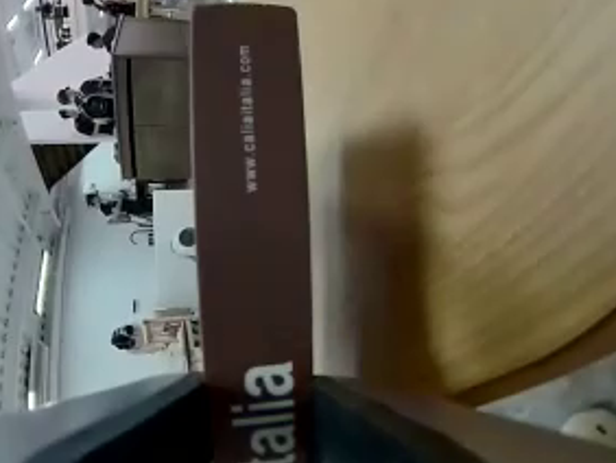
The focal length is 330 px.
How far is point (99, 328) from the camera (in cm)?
399.0
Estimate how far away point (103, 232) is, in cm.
476.2
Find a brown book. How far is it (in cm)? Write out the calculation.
Pixel: (250, 143)
Edge pixels: (199, 317), (308, 312)
Apparent size = √((308 − 199)² + (317 − 312)²) = 109 px
Actual size ≈ 3.1 cm
Distance = focal length × actual size / apparent size = 330 × 3.1 / 109 = 9.4 cm
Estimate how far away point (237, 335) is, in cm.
8.9
